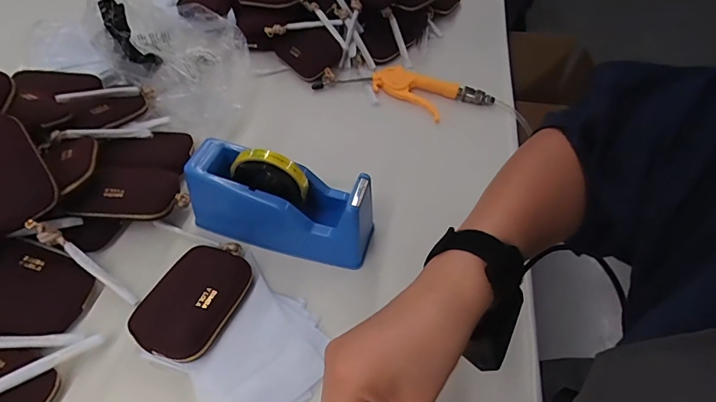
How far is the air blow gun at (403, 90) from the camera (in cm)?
67.9
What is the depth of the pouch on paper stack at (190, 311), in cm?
42.7
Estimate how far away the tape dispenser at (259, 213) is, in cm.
47.5
